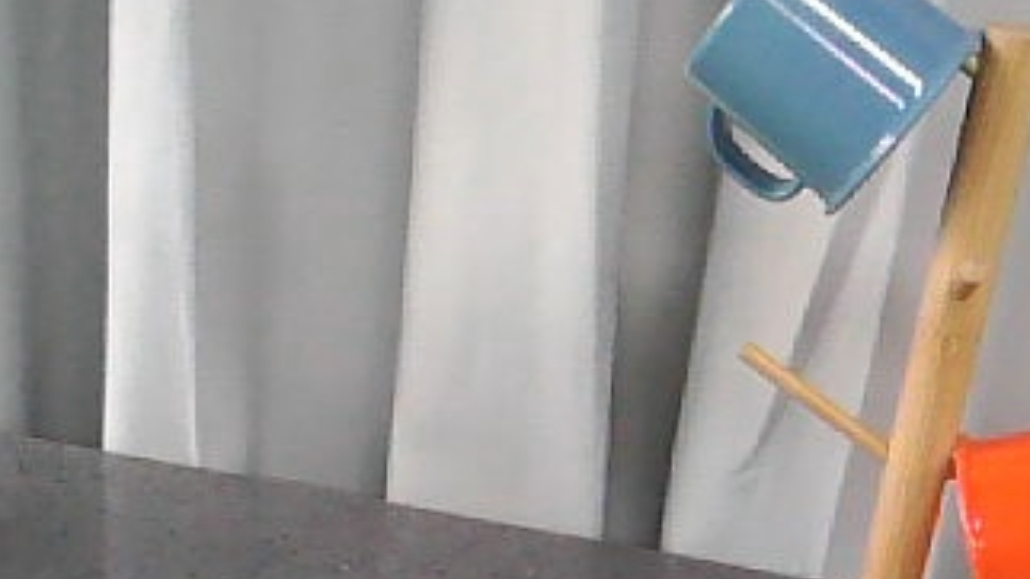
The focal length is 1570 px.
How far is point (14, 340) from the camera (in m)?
0.76
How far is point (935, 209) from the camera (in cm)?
64.2
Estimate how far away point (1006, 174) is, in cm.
49.2
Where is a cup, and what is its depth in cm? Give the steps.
Position in the image: (826, 55)
Edge pixels: (731, 3), (896, 139)
Span in the image = √((896 − 731)² + (139 − 3)²) = 214 px
Physical span ≈ 6.5 cm
Distance from the camera = focal length × physical span / span in the image = 1570 × 6.5 / 214 = 47.7 cm
